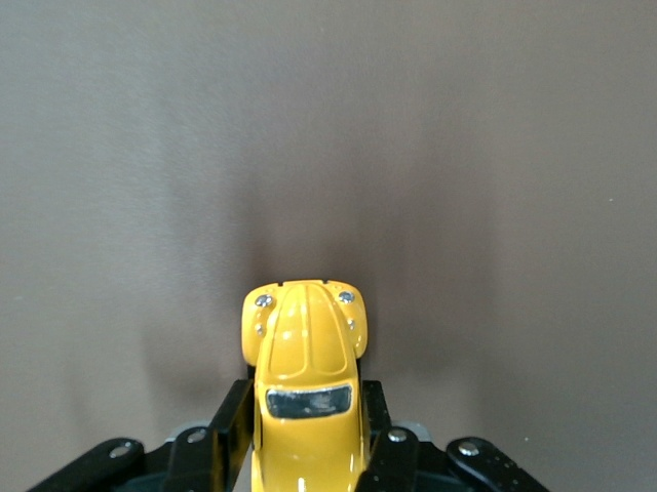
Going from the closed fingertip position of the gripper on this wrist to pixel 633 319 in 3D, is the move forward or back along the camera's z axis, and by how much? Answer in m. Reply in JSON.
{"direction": "forward", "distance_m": 0.026}

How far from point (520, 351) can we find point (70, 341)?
0.194 metres

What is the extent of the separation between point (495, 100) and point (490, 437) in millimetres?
154

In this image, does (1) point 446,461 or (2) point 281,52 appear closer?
(1) point 446,461

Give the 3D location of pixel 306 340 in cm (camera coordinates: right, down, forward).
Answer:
(-0.9, 3.3, 14.4)

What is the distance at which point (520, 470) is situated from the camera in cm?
9.9

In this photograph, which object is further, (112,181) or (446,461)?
(112,181)

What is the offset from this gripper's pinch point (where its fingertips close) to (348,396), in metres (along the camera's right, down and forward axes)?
(0.016, -0.010, -0.023)

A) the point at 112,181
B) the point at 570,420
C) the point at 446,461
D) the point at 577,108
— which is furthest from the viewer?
the point at 570,420

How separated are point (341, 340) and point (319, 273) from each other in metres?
0.032

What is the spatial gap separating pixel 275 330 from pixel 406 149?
0.090m

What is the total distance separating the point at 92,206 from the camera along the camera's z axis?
151mm

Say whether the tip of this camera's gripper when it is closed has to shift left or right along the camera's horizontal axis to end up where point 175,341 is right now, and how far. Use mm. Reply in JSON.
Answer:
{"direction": "left", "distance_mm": 54}

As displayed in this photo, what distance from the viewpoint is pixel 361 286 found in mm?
170

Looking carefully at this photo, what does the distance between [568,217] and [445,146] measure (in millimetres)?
67

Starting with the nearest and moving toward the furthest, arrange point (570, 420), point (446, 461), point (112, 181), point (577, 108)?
1. point (446, 461)
2. point (112, 181)
3. point (577, 108)
4. point (570, 420)

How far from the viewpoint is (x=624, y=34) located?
172 mm

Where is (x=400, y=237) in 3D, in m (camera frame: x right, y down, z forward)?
(0.029, -0.006, 0.169)

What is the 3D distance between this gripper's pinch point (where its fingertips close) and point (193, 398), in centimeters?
4.8

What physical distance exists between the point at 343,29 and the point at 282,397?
14.1 centimetres

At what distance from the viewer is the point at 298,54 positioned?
0.505ft

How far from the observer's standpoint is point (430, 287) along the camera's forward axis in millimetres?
174

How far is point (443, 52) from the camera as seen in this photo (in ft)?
0.531

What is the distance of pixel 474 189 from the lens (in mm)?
171

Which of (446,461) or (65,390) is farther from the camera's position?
(65,390)

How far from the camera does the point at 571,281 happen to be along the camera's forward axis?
183mm

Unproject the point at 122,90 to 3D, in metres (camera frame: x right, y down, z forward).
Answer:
(-0.078, -0.060, 0.147)
